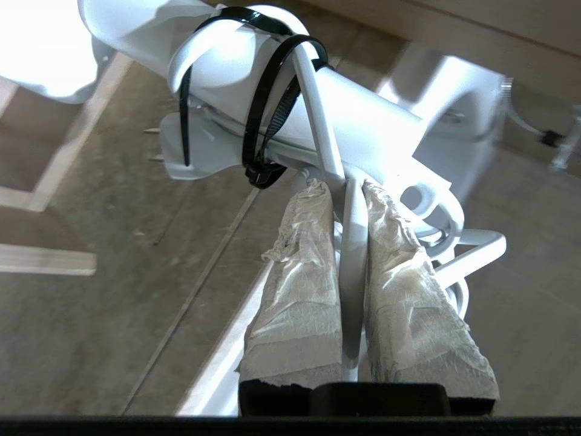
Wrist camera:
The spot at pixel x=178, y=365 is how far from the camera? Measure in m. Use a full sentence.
From where the picture was taken, the spot at pixel x=178, y=365 is about 0.433 meters away.
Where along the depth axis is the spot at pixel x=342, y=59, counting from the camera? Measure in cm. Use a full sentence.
From where the picture was taken, the spot at pixel x=342, y=59 is about 40.0 centimeters away.
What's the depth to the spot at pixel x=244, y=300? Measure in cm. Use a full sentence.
The camera is separated from the spot at pixel x=244, y=300 by 41.5 centimeters.
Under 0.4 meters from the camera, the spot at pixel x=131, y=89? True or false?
False
